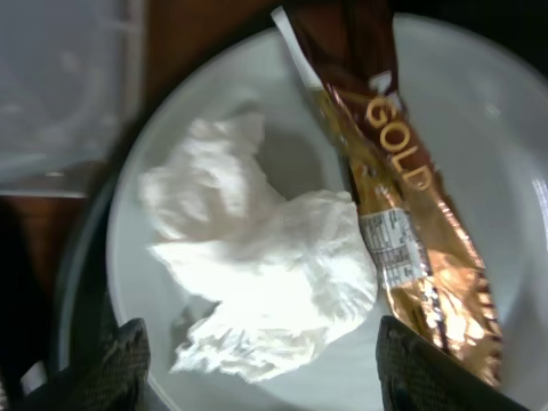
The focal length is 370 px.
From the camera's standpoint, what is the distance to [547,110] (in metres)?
0.13

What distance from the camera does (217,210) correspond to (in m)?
0.12

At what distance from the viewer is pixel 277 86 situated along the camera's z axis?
0.477ft

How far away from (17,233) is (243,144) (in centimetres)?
11.8

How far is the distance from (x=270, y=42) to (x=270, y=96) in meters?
0.02

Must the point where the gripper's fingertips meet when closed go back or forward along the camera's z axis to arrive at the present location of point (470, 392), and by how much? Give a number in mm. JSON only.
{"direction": "back", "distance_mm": 36}

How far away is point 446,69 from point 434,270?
7.3cm

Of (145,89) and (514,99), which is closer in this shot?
(514,99)

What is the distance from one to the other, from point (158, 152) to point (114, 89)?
1.47 inches

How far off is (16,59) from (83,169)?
55 millimetres

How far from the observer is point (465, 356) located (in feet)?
0.46

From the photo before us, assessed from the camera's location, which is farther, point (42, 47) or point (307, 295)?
point (42, 47)

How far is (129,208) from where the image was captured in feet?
0.48

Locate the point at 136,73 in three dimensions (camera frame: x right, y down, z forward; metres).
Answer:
(-0.058, -0.056, 0.155)

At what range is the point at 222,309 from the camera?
15.8cm

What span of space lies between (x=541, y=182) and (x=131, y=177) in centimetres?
15.6

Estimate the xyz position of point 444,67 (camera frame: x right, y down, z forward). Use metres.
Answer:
(0.060, -0.049, 0.132)

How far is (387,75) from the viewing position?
0.387 ft

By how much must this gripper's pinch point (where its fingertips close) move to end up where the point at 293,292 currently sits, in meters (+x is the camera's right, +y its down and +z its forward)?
(0.010, -0.003, 0.038)

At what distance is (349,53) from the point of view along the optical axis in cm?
11.6

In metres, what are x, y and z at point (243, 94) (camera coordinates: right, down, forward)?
(-0.012, -0.043, 0.144)

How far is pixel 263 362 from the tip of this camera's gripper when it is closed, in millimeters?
81

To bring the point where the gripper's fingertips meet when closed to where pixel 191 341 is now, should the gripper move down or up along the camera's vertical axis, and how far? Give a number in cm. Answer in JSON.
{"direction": "down", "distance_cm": 2.8}

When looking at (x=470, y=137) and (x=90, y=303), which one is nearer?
(x=470, y=137)

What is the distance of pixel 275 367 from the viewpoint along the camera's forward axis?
0.17 metres
